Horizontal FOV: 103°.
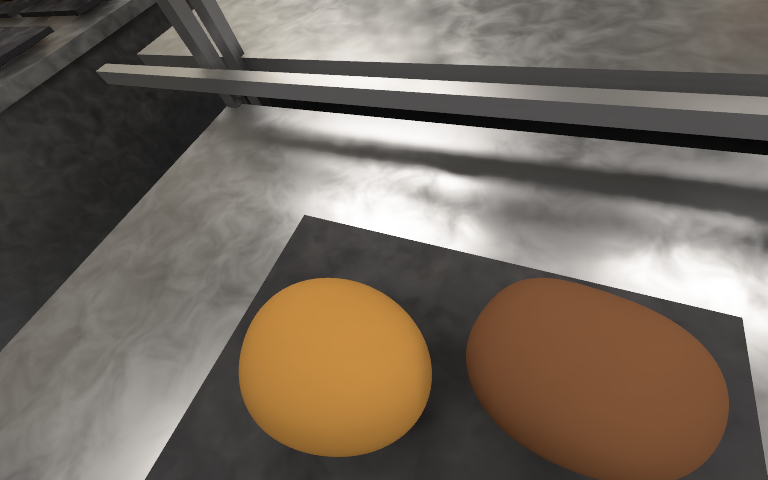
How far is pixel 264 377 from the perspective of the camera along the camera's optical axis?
209mm

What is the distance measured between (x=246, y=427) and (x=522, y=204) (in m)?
0.400

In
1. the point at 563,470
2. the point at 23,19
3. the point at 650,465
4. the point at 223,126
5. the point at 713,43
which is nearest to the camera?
the point at 650,465

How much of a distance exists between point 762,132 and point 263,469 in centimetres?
59.4

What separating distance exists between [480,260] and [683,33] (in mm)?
457

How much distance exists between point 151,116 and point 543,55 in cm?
141.0

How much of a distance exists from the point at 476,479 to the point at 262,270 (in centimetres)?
33.9

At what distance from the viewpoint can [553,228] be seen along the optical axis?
1.261ft

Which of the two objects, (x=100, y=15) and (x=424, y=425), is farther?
(x=100, y=15)

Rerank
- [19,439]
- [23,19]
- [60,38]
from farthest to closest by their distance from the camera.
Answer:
[23,19] > [60,38] > [19,439]

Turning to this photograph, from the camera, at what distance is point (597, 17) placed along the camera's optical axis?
0.490 metres

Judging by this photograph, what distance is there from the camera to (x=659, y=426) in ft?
0.523

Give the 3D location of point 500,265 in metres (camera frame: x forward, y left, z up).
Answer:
(0.319, -0.120, -0.026)

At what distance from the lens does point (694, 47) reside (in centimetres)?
41.4

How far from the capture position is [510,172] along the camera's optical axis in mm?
442

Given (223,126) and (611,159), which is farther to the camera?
(223,126)

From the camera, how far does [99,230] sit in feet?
3.790

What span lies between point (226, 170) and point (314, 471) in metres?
0.496

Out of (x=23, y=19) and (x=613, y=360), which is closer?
(x=613, y=360)

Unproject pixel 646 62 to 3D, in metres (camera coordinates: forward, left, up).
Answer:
(0.416, -0.353, 0.239)

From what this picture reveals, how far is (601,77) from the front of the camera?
43.3 centimetres

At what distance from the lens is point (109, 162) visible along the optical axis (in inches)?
44.75

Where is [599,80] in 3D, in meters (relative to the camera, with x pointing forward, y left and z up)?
(0.437, -0.305, 0.226)
